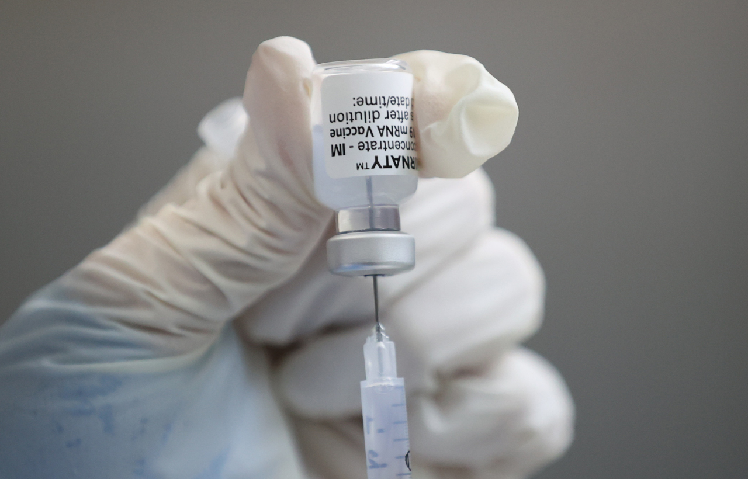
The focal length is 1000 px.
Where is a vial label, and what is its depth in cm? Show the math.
Location: (369, 125)
Opposite edges: (363, 72), (374, 174)
Apparent span = √((374 - 363)² + (174 - 72)²) = 103 px
True span ≈ 1.6 cm
Distance = focal length · true span / apparent span = 1000 · 1.6 / 103 = 15.5 cm
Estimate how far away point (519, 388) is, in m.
0.219
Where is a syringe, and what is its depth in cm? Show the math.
Location: (384, 406)
Opposite edges: (373, 276), (390, 478)
Apparent span = √((390 - 373)² + (478 - 276)²) = 203 px
True span ≈ 3.3 cm
Distance = focal length · true span / apparent span = 1000 · 3.3 / 203 = 16.3 cm
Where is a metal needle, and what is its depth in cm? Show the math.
Location: (377, 309)
Opposite edges: (374, 274), (378, 340)
Apparent span = √((378 - 374)² + (340 - 274)²) = 66 px
True span ≈ 1.1 cm
Distance = focal length · true span / apparent span = 1000 · 1.1 / 66 = 16.7 cm
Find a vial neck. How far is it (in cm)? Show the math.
Location: (368, 219)
Opposite edges: (335, 221), (400, 216)
Apparent span = √((400 - 335)² + (221 - 216)²) = 65 px
True span ≈ 1.1 cm
Distance = focal length · true span / apparent span = 1000 · 1.1 / 65 = 16.9 cm
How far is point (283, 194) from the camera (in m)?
0.182
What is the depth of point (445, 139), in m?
0.163
